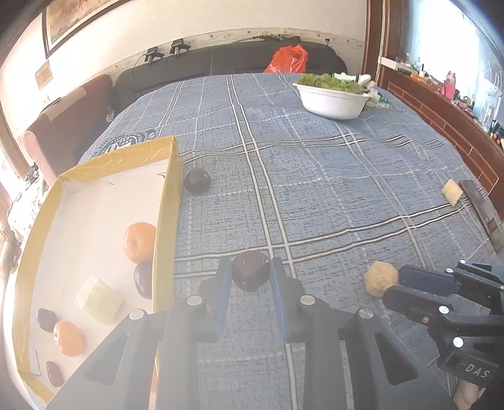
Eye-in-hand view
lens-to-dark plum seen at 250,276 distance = 4.7 inches
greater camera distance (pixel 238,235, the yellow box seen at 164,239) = pixel 238,235
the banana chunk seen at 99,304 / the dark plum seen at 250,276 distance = 4.8 inches
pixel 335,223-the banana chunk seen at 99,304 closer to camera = the banana chunk seen at 99,304
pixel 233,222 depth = 7.2 inches
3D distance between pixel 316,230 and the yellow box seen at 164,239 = 5.1 inches
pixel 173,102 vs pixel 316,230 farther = pixel 173,102
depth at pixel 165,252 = 5.2 inches
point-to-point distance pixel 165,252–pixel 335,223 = 6.0 inches
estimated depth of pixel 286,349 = 4.4 inches
